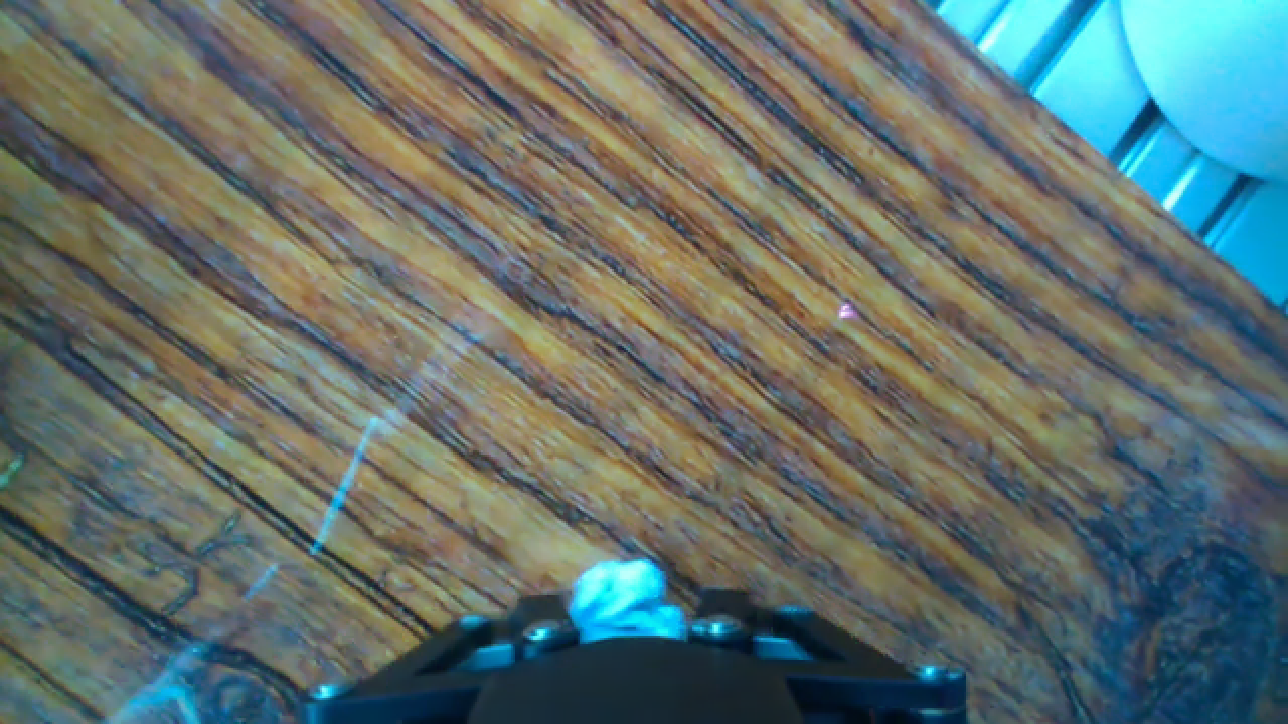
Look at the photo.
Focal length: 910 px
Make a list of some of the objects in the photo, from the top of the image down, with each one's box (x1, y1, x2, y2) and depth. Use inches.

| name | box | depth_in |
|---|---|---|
| white round object | [1123, 0, 1288, 181] | 11.1 |
| white slatted plastic object | [932, 0, 1288, 306] | 10.9 |

